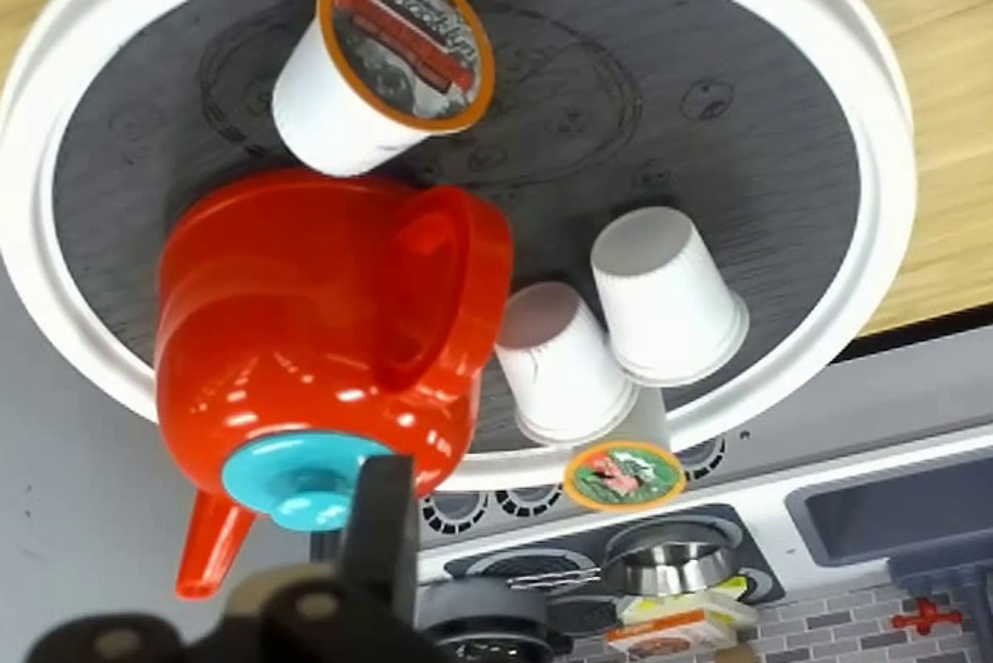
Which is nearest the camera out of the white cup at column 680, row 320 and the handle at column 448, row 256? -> That would be the handle.
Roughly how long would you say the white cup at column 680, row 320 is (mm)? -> Approximately 60 mm.
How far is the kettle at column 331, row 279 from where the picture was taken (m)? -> It's roughly 0.327 m from the lens.
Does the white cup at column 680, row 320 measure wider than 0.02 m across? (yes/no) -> yes
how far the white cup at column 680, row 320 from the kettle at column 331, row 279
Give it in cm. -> About 11.3 cm.
